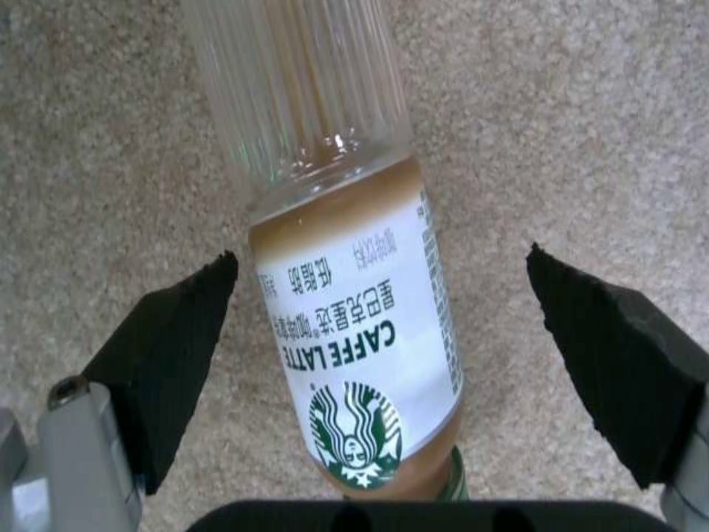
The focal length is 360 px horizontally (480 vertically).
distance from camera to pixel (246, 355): 14 centimetres.
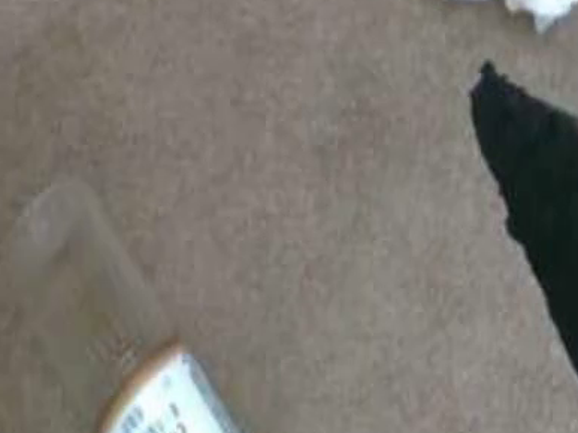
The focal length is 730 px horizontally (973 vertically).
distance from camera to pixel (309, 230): 38 centimetres.
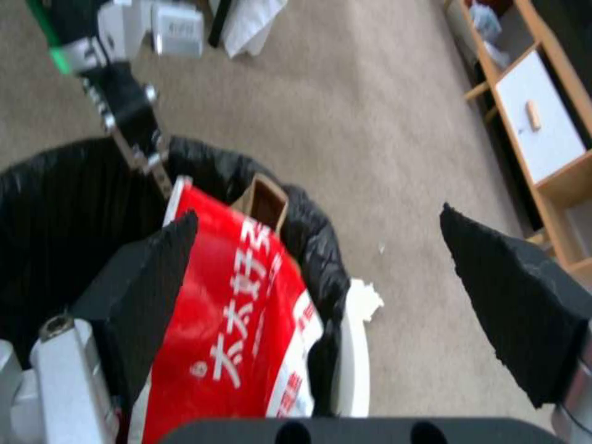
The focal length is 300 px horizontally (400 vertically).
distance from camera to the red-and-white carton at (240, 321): 15 centimetres.
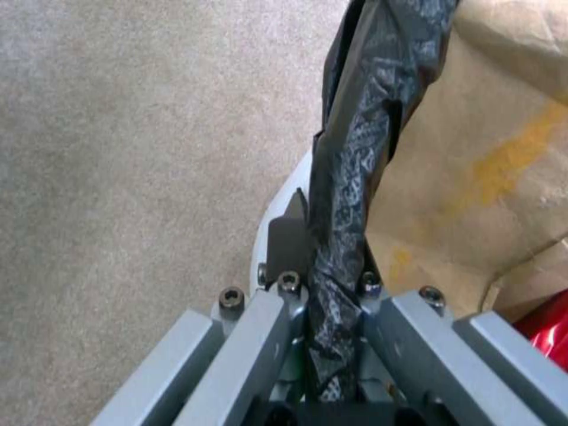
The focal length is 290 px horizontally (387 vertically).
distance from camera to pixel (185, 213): 39 centimetres.
